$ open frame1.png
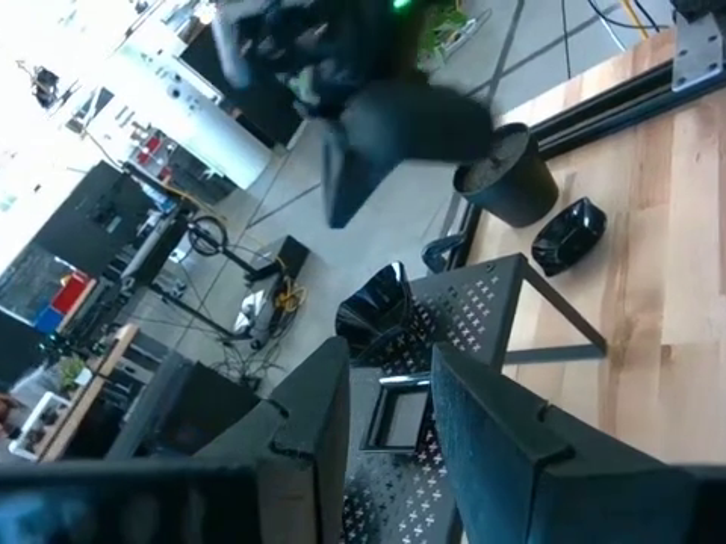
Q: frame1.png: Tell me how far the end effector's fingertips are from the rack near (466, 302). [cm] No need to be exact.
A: 32
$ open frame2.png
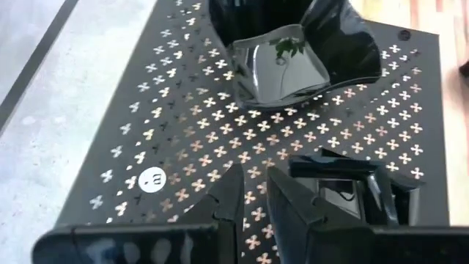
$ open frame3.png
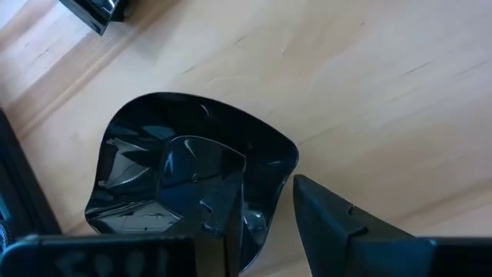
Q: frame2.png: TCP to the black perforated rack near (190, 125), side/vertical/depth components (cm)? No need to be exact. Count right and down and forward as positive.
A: (-4, -1, 5)
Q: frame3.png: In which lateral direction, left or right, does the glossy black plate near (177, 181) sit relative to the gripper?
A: left
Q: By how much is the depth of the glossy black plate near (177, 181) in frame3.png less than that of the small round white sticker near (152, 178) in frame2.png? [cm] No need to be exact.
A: 3
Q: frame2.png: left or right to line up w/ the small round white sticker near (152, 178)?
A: left
